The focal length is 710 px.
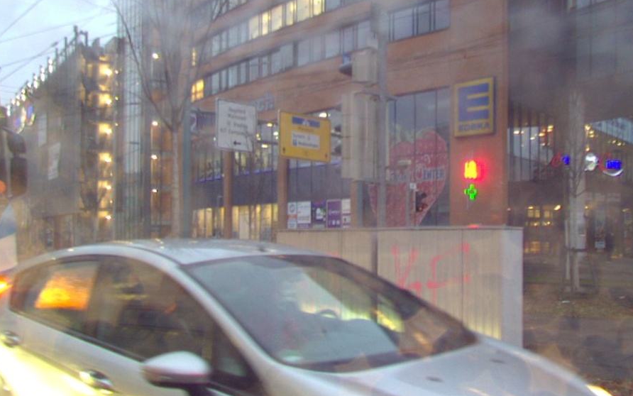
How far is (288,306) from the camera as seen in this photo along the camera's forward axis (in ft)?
13.8

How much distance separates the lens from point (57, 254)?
3.89 meters

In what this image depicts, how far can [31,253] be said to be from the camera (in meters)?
4.16

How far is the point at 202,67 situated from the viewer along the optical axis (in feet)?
27.3

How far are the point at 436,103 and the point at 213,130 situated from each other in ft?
77.4

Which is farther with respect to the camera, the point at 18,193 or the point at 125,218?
the point at 125,218

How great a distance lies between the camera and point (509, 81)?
140 ft

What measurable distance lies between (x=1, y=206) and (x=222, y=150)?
23.0 m

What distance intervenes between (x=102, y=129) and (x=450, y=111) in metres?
48.0

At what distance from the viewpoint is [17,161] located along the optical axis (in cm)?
752

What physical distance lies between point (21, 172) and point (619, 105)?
4333cm

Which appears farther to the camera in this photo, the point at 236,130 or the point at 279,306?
the point at 236,130

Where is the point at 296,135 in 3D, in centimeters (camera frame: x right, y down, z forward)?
(-91, -284, 3351)

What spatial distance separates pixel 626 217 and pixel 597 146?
1127 inches

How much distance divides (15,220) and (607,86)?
124 ft

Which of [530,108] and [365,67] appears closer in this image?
[365,67]

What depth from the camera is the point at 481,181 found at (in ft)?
130

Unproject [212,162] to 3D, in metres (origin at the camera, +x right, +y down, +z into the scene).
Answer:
(-8.90, -2.93, 60.50)

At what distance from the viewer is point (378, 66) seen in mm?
9444

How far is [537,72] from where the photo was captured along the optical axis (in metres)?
41.2

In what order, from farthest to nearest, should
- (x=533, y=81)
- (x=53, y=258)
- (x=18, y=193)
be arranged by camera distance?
(x=533, y=81) → (x=18, y=193) → (x=53, y=258)

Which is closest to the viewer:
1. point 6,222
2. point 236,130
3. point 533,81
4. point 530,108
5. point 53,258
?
point 53,258

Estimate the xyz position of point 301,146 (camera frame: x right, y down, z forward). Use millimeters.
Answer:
(-692, -2348, 33737)
